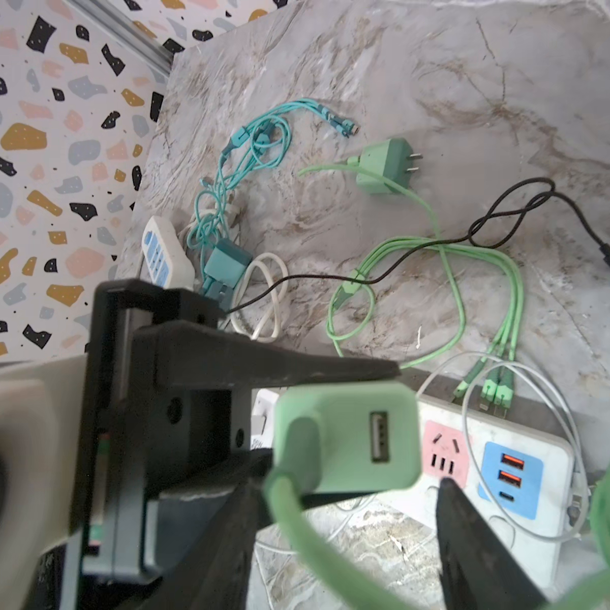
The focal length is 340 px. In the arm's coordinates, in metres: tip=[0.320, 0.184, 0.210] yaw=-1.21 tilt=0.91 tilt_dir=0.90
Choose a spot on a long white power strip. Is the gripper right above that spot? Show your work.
Long white power strip: pixel (524, 458)
Spot straight below the gripper: (482, 448)
Gap right in the picture ≈ 0.024 m
Gap up in the picture ≈ -0.004 m
Picture right, in the arm's axes = (cos(yaw), sin(yaw)) = (cos(-1.21), sin(-1.21)) = (0.353, -0.936)
Picture up, in the arm's axes = (-sin(yaw), cos(yaw)) = (0.936, 0.353)
Move = gap right × picture right + gap up × picture up = 0.024 × (0.353, -0.936) + (-0.004) × (0.936, 0.353) = (0.005, -0.024) m
Goal = tip + move = (0.320, 0.184) + (0.005, -0.024) = (0.325, 0.160) m
Distance to move = √(0.005² + (-0.024)²) = 0.025 m
Lined up (within 0.02 m)? 0.025 ≥ 0.02, so no
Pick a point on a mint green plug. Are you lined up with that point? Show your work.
Mint green plug: pixel (386, 157)
Spot straight below the gripper: (482, 448)
Gap right in the picture ≈ -0.061 m
Gap up in the picture ≈ 0.232 m
Picture right, in the arm's axes = (cos(yaw), sin(yaw)) = (cos(-1.21), sin(-1.21)) = (0.353, -0.936)
Picture up, in the arm's axes = (-sin(yaw), cos(yaw)) = (0.936, 0.353)
Move = gap right × picture right + gap up × picture up = -0.061 × (0.353, -0.936) + 0.232 × (0.936, 0.353) = (0.196, 0.139) m
Goal = tip + move = (0.320, 0.184) + (0.196, 0.139) = (0.516, 0.323) m
Distance to move = √(0.196² + 0.139²) = 0.240 m
Lined up (within 0.02 m)? 0.240 ≥ 0.02, so no
